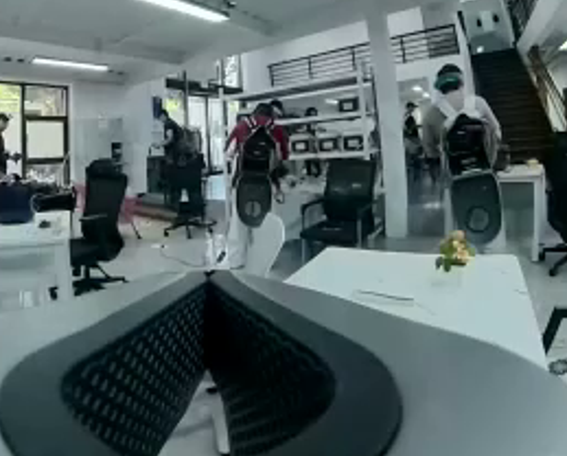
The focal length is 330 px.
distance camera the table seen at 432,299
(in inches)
37.6
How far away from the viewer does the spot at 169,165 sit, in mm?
4133
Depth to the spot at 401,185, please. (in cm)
386.3
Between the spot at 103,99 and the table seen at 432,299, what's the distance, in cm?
561.4
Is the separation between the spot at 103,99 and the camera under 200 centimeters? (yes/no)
no
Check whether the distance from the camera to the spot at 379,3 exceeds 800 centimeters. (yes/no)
no
